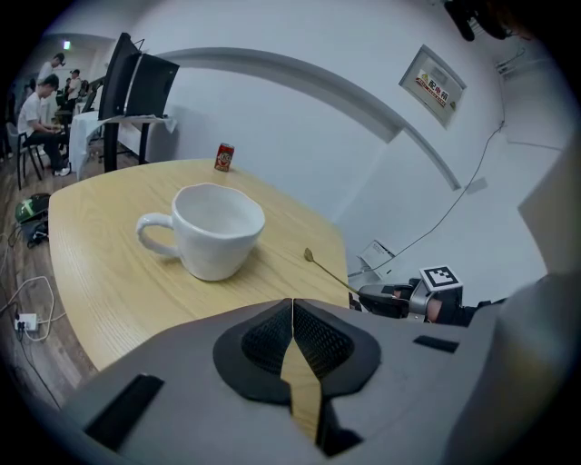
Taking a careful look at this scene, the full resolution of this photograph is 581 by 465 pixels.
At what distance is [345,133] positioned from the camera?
0.81m

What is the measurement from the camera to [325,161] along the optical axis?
92.3cm

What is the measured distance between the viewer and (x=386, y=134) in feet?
2.44

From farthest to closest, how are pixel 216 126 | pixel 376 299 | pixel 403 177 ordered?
pixel 216 126
pixel 403 177
pixel 376 299

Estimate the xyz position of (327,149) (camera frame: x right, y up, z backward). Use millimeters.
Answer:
(256, 590, -882)

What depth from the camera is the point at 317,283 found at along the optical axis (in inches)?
9.57

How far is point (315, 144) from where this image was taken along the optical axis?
2.907 ft

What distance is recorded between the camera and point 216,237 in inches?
4.27

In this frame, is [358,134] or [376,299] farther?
[358,134]

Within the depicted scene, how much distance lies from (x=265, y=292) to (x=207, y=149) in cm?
140.8

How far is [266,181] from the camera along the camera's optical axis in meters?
1.07

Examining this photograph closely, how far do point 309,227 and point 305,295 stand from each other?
0.23 m

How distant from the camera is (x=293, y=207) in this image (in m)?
0.47

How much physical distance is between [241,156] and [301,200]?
2.066ft

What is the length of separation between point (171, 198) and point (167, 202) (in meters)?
0.02

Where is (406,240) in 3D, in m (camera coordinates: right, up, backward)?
(0.947, -0.074, -0.938)

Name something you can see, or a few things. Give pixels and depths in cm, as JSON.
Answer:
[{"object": "red can", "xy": [224, 157], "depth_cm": 39.2}, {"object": "thin gold spoon", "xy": [329, 270], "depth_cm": 29.1}, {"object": "white cup", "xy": [216, 228], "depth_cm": 18.5}]

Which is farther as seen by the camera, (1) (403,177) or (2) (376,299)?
(1) (403,177)
